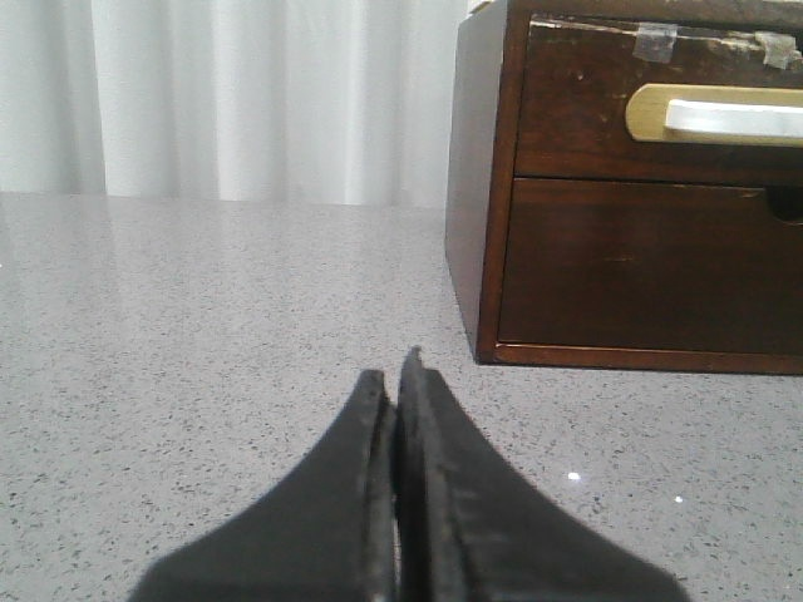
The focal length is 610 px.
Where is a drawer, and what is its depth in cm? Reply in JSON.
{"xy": [617, 264], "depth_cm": 35.6}
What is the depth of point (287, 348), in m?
0.39
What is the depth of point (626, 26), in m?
0.32
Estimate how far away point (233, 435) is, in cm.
29.9
